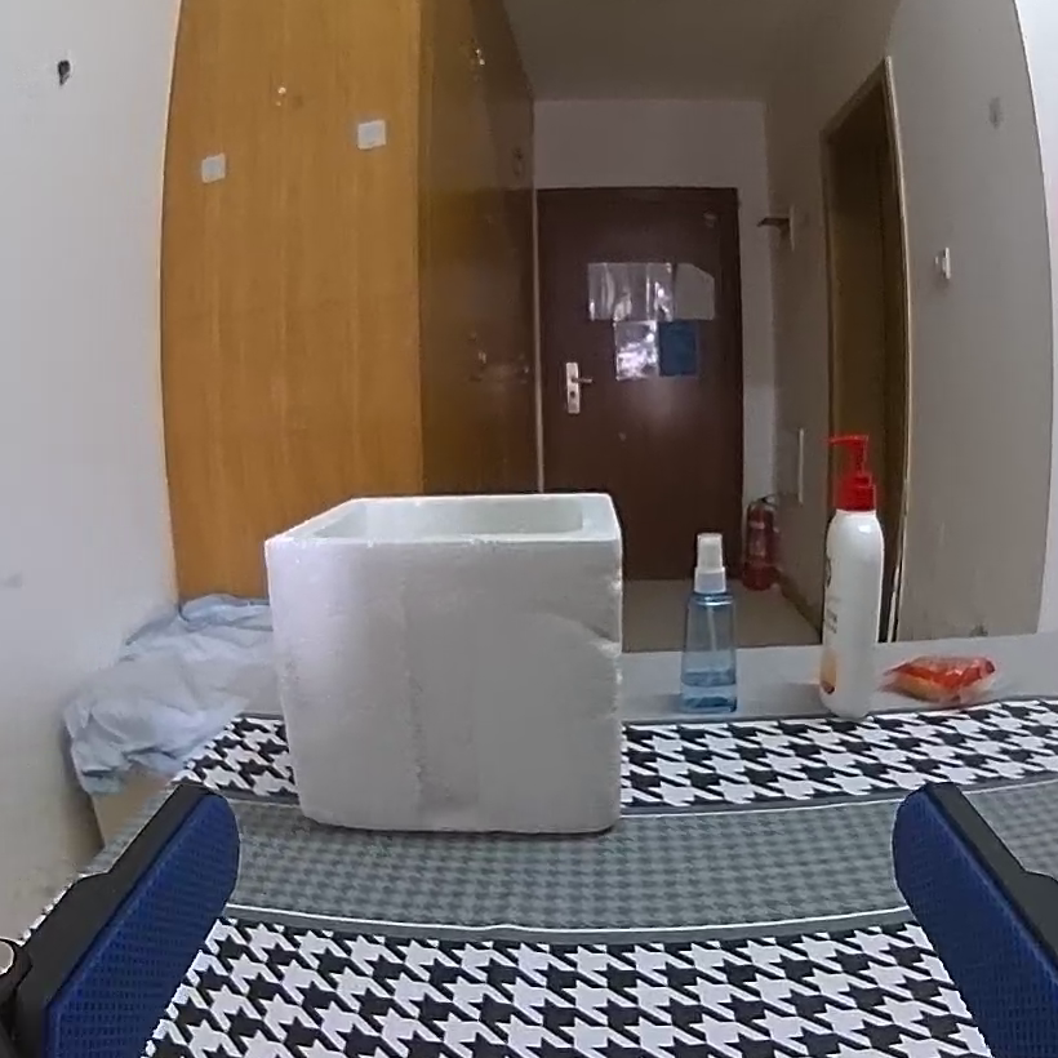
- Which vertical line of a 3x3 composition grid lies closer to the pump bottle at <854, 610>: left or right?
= right
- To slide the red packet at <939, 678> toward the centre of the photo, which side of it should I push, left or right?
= right
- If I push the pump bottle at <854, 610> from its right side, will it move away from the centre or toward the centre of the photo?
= toward the centre
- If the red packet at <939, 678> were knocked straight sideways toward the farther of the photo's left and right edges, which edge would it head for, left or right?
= left
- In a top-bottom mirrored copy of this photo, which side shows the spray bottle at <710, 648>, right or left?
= right
